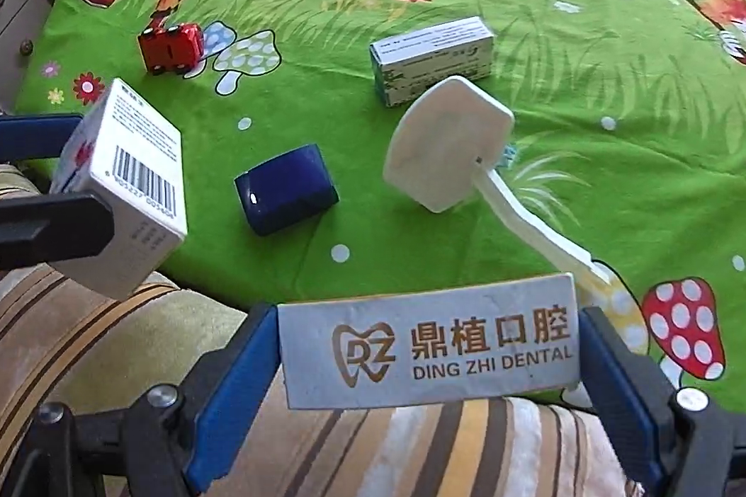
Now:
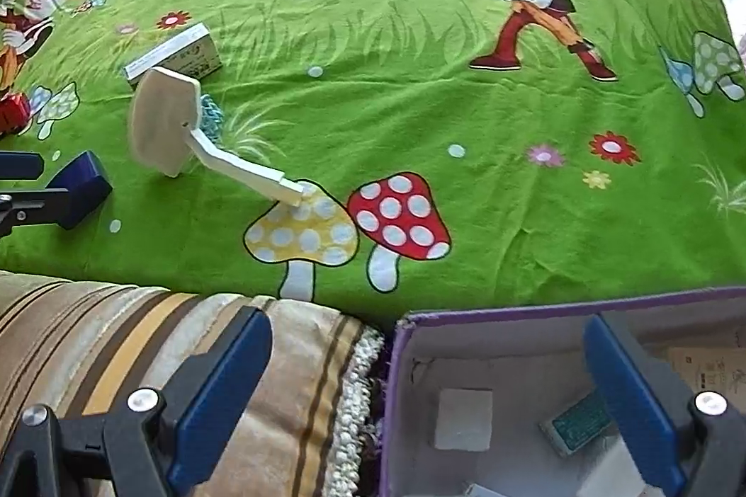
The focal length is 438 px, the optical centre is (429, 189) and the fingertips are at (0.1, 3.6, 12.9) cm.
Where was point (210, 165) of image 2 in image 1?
[506, 221]
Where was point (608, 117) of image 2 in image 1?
out of view
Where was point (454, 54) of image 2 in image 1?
[734, 145]
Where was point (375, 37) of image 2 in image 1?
[663, 99]
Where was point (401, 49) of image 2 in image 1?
[688, 123]
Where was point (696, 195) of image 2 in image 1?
out of view
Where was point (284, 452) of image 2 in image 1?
out of view
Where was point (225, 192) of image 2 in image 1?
[504, 252]
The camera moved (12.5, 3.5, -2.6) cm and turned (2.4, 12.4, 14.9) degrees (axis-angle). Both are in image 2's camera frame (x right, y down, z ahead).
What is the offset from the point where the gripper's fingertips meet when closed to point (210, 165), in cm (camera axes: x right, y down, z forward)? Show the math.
Match in image 1: (506, 221)
Lens distortion: too large to triangulate
Depth ≈ 22.7 cm
Right of the camera ≈ -12.4 cm
Down from the camera ≈ -1.4 cm
From the fingertips = (right, down, depth) − fingertips = (-12.4, -1.4, 22.7) − (0.1, 3.6, 12.9) = (-12.5, -5.0, 9.8) cm
If I closed now, would that point be between the fingertips? no
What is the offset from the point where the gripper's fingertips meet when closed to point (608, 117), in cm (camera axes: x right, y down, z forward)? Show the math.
Match in image 1: out of view, so can't triangulate
Depth ≈ 29.1 cm
Right of the camera ≈ 12.8 cm
Down from the camera ≈ -5.2 cm
From the fingertips = (right, down, depth) − fingertips = (12.8, -5.2, 29.1) − (0.1, 3.6, 12.9) = (12.7, -8.8, 16.2) cm
If I closed now, would that point be between the fingertips? no
